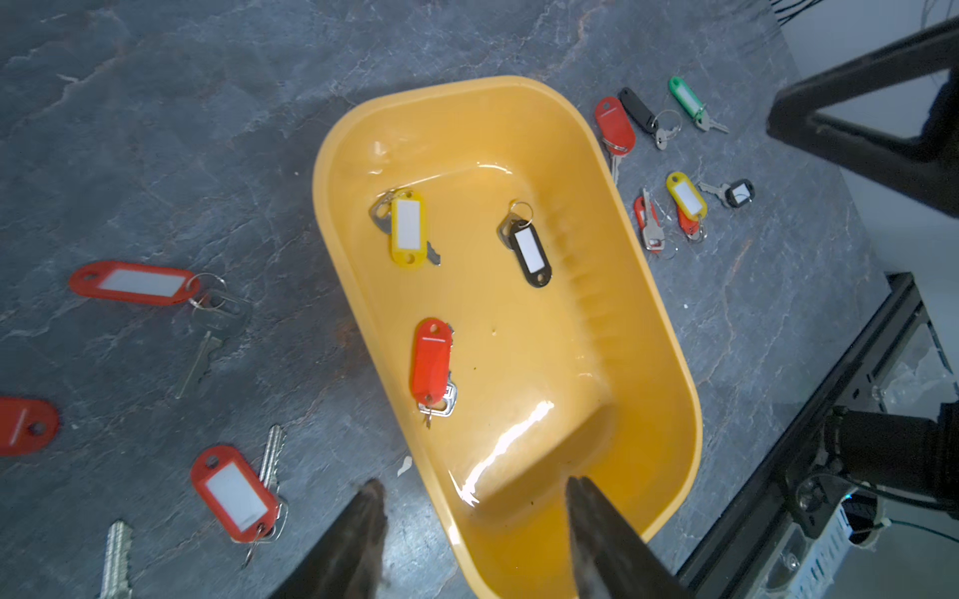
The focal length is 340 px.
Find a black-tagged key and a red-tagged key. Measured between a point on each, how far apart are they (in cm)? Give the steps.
Black-tagged key: pixel (524, 240), depth ≈ 24.4 cm
Red-tagged key: pixel (244, 506), depth ≈ 16.7 cm
Difference across the image ≈ 20.5 cm
Depth difference = 24.4 - 16.7 = 7.7 cm
Distance = √(difference across the image² + depth difference²) = √(20.5² + 7.7²) = 21.9 cm
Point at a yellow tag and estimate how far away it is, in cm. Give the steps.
Position in the image: (681, 188)
Edge pixels: (671, 174), (701, 218)
Span in pixels = √((701 - 671)² + (218 - 174)²) = 53 px
Real span ≈ 4.8 cm
Depth = focal length × real span / span in pixels = 340 × 4.8 / 53 = 30.8 cm
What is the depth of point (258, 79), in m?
0.198
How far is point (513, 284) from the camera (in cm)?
24.0
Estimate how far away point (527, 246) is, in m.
0.244
